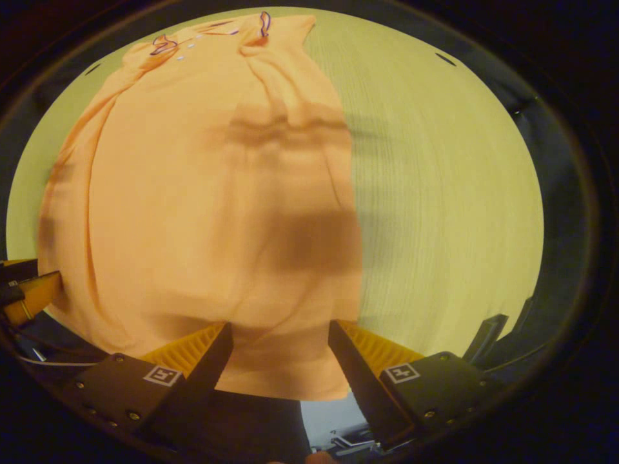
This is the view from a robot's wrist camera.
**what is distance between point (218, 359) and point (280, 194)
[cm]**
12.6

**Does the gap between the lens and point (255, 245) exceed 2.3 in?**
Yes.

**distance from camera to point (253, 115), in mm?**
122

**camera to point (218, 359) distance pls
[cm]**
9.6

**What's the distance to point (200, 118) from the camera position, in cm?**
11.7

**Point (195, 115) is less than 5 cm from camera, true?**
No.

